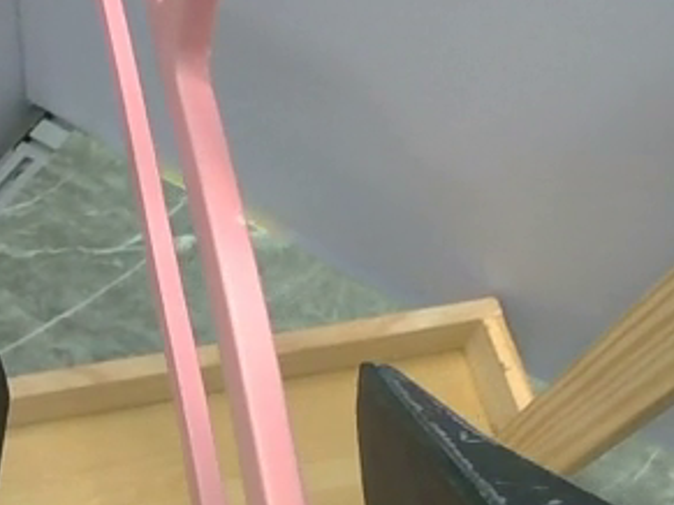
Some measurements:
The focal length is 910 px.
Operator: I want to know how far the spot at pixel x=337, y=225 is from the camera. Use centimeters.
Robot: The distance between the lens and the spot at pixel x=337, y=225 is 69.9 centimeters.
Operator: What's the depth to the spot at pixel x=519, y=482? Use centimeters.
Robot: Looking through the camera, the spot at pixel x=519, y=482 is about 9.6 centimeters away.
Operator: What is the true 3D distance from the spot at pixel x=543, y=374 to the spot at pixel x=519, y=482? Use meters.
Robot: Measured in 3D, the distance from the spot at pixel x=543, y=374 to the spot at pixel x=519, y=482 is 0.635 meters.
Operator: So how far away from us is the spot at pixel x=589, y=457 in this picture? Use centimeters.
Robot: Relative to the camera, the spot at pixel x=589, y=457 sits at a depth of 53.5 centimeters.
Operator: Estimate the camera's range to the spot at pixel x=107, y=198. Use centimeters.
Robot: From the viewpoint of this photo, the spot at pixel x=107, y=198 is 70.7 centimeters away.
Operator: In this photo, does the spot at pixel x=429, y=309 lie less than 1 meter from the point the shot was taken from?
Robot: yes
